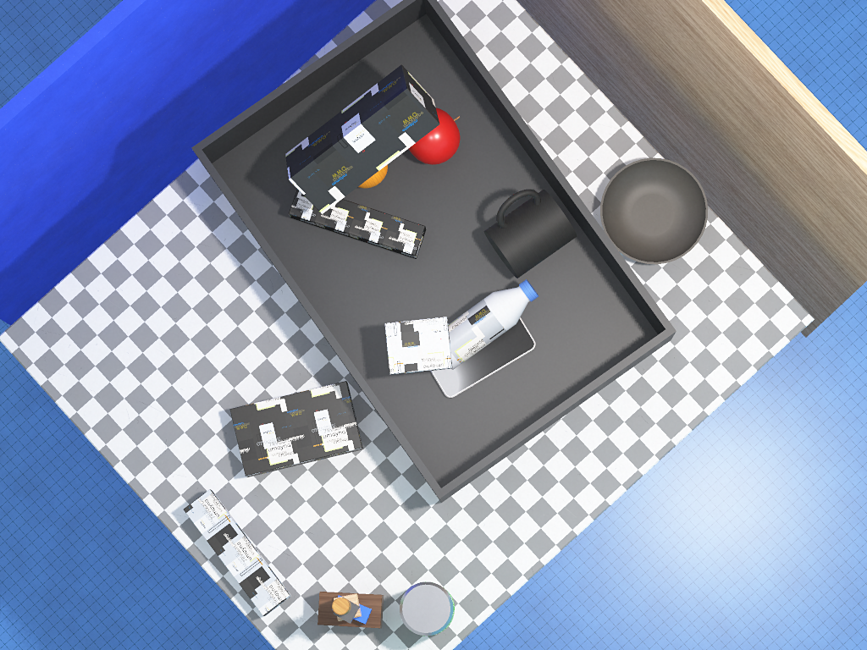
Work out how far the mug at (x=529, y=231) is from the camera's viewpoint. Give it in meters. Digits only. 3.68
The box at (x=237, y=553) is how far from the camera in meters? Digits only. 3.68
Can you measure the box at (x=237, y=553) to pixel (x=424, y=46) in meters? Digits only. 0.78
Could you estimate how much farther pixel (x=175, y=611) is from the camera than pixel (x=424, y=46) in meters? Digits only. 0.59
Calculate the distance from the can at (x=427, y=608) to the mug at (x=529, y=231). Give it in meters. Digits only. 0.54
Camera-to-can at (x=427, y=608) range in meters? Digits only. 3.60
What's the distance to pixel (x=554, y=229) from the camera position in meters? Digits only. 3.68
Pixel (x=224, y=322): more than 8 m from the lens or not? no
